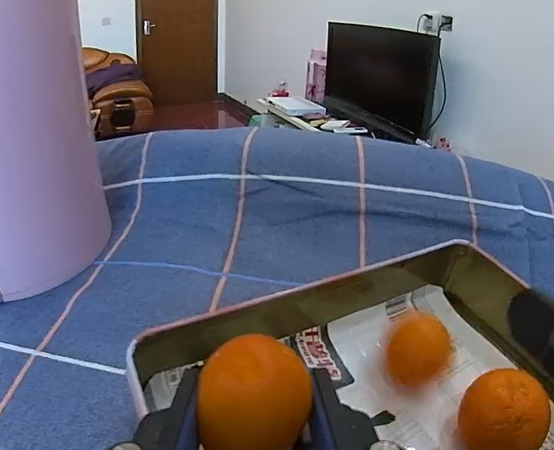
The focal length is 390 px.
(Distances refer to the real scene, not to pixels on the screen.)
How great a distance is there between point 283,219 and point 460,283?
0.433ft

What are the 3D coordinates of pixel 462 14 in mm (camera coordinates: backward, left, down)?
(-1266, -749, -883)

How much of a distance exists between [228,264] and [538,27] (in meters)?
1.40

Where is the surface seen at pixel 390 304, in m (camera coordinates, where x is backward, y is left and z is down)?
(-0.212, -0.066, 0.044)

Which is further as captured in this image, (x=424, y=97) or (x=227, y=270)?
(x=424, y=97)

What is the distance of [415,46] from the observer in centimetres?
136.4

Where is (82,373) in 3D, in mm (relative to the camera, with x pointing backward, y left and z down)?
(-163, 97, 71)

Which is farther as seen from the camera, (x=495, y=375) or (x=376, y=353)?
(x=376, y=353)

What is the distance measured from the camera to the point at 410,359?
0.16 m

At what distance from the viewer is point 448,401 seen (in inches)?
6.50

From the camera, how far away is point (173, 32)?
3599 millimetres

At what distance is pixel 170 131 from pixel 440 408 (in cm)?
29.4

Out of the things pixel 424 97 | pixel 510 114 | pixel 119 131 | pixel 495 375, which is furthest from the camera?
pixel 119 131

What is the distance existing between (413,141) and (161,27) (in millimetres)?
3191

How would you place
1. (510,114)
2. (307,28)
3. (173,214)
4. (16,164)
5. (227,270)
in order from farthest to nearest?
(307,28)
(510,114)
(173,214)
(227,270)
(16,164)

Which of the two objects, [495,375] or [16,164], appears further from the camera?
[16,164]

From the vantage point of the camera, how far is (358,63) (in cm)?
172.4

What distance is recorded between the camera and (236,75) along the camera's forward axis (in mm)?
3703

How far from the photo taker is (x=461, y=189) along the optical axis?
28.3 cm

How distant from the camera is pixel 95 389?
0.510ft

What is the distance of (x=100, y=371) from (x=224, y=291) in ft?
0.29

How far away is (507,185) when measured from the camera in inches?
11.28

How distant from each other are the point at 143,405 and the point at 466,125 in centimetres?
159.1
